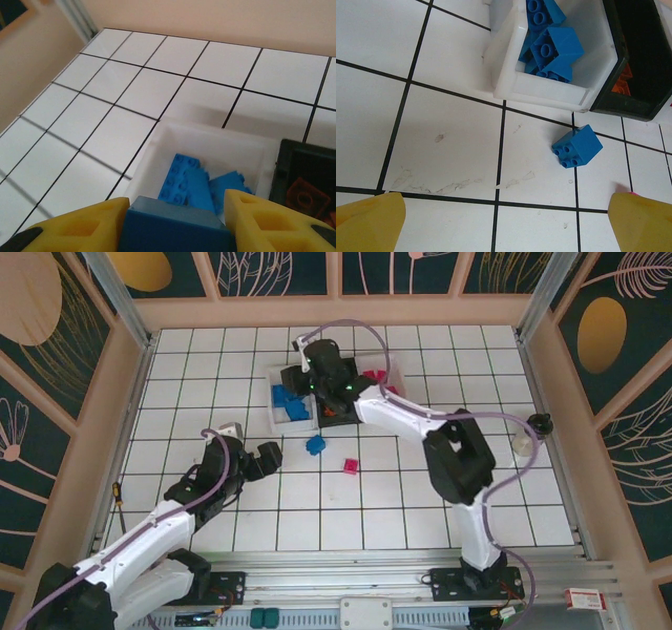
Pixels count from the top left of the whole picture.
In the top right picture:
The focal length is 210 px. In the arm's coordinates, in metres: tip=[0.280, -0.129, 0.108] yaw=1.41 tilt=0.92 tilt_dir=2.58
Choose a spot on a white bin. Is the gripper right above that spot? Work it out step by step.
White bin: at (510, 78)
Going straight down, the gripper lands at: (451, 203)
Offset right in the picture ≈ 0.032 m
Offset up in the picture ≈ 0.108 m
Picture right, in the arm's axes = (cos(yaw), sin(yaw)) = (cos(1.41), sin(1.41)) = (0.160, 0.987)
Picture up, in the arm's axes = (-sin(yaw), cos(yaw)) = (-0.987, 0.160)
Move = offset right × picture right + offset up × picture up = 0.032 × (0.160, 0.987) + 0.108 × (-0.987, 0.160) = (-0.101, 0.049) m
Goal = tip + move = (0.280, -0.129) + (-0.101, 0.049) = (0.179, -0.080) m
Length of the move = √((-0.101)² + 0.049²) = 0.112 m
Lined up (within 0.02 m)? 0.112 ≥ 0.02, so no
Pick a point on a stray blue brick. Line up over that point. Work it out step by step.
Stray blue brick: at (576, 147)
Going straight down, the gripper lands at: (451, 203)
Offset right in the picture ≈ 0.118 m
Offset up in the picture ≈ 0.057 m
Picture right, in the arm's axes = (cos(yaw), sin(yaw)) = (cos(1.41), sin(1.41)) = (0.160, 0.987)
Picture up, in the arm's axes = (-sin(yaw), cos(yaw)) = (-0.987, 0.160)
Move = offset right × picture right + offset up × picture up = 0.118 × (0.160, 0.987) + 0.057 × (-0.987, 0.160) = (-0.037, 0.126) m
Goal = tip + move = (0.280, -0.129) + (-0.037, 0.126) = (0.243, -0.003) m
Length of the move = √((-0.037)² + 0.126²) = 0.131 m
Lined up before the move (within 0.02 m)? 0.131 ≥ 0.02, so no
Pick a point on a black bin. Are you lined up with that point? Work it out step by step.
Black bin: at (638, 31)
Going straight down, the gripper lands at: (451, 203)
Offset right in the picture ≈ 0.243 m
Offset up in the picture ≈ 0.245 m
Picture right, in the arm's axes = (cos(yaw), sin(yaw)) = (cos(1.41), sin(1.41)) = (0.160, 0.987)
Picture up, in the arm's axes = (-sin(yaw), cos(yaw)) = (-0.987, 0.160)
Move = offset right × picture right + offset up × picture up = 0.243 × (0.160, 0.987) + 0.245 × (-0.987, 0.160) = (-0.203, 0.279) m
Goal = tip + move = (0.280, -0.129) + (-0.203, 0.279) = (0.077, 0.150) m
Length of the move = √((-0.203)² + 0.279²) = 0.345 m
Lined up (within 0.02 m)? 0.345 ≥ 0.02, so no
